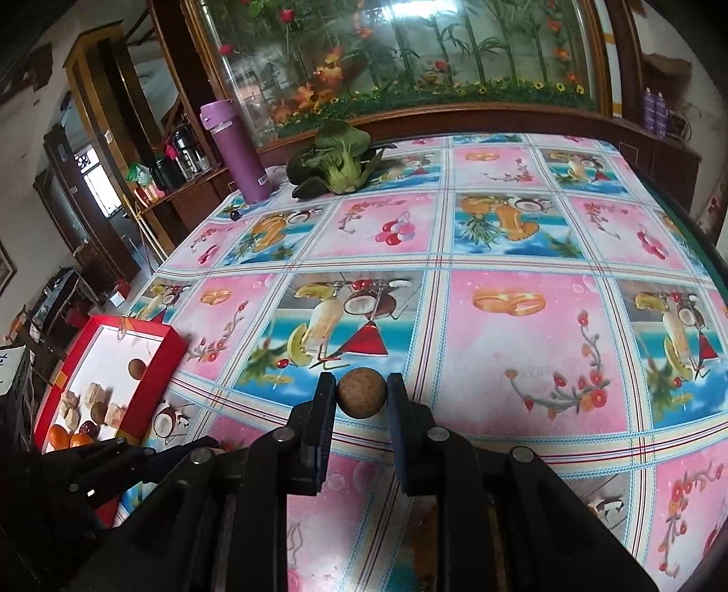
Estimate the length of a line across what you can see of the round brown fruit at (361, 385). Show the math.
Physical size ≈ 2.2 cm
Edge pixels: (361, 367), (361, 419)
Size in pixels = 419 - 367 = 52 px
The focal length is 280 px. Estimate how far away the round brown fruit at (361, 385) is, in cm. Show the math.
Distance = focal length * physical size / size in pixels = 280 * 2.2 / 52 = 11.8 cm
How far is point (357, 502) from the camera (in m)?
0.118
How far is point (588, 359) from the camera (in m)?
0.130
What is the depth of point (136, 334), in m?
0.272
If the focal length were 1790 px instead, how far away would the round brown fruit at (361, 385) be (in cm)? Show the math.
Distance = focal length * physical size / size in pixels = 1790 * 2.2 / 52 = 75.7 cm
